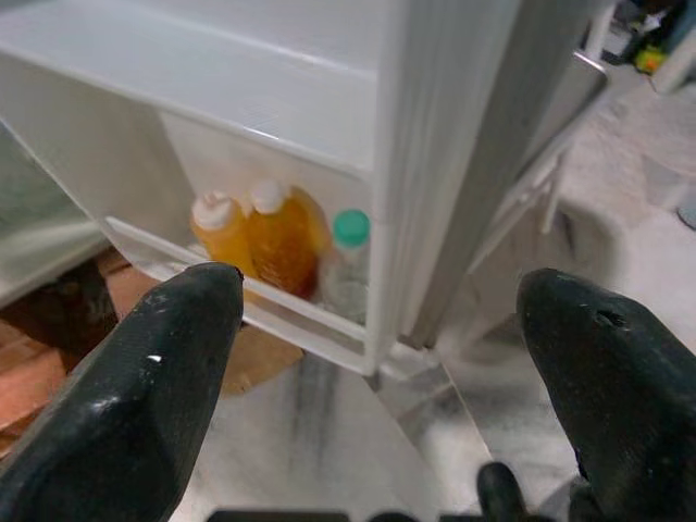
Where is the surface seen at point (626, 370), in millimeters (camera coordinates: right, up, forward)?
(41, -17, 66)

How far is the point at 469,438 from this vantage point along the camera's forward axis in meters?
0.722

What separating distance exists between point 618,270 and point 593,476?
3.151ft

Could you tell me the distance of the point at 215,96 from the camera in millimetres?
242

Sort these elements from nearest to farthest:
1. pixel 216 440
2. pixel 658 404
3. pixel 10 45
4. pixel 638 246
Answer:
pixel 658 404 < pixel 10 45 < pixel 216 440 < pixel 638 246

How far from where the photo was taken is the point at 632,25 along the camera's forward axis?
3.650 ft

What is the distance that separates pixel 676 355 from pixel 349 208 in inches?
12.61

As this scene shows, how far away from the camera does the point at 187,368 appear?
6.8 cm

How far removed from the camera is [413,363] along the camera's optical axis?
0.781 meters

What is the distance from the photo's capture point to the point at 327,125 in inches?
8.98

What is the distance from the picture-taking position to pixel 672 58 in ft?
3.633

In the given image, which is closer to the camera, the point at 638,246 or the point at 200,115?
the point at 200,115

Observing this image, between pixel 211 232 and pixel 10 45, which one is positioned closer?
pixel 10 45

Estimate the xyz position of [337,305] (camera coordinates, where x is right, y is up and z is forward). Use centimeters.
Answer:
(-1.5, -4.6, 45.2)

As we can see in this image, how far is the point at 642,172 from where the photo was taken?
1.004 m

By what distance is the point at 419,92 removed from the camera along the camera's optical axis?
21.0cm

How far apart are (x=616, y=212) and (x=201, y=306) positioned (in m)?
1.070

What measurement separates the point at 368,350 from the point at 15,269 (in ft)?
1.668

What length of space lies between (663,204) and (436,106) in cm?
98.7

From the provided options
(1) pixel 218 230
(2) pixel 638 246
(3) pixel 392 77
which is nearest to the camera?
(3) pixel 392 77

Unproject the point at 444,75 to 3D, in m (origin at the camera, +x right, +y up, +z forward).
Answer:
(0.045, 0.090, 0.212)

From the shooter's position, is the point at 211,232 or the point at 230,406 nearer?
the point at 211,232

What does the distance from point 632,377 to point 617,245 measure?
99.8 cm
